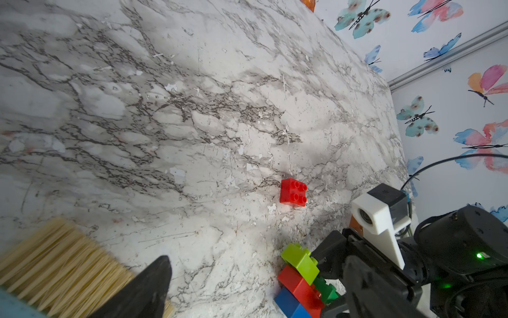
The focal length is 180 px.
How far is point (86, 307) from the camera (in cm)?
12.2
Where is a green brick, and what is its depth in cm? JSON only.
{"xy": [326, 290], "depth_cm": 21.2}
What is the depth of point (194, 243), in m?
0.18
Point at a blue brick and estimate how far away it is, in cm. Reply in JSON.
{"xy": [288, 303], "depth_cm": 20.1}
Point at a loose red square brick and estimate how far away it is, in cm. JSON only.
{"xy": [293, 192], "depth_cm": 24.1}
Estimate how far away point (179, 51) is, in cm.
20.8
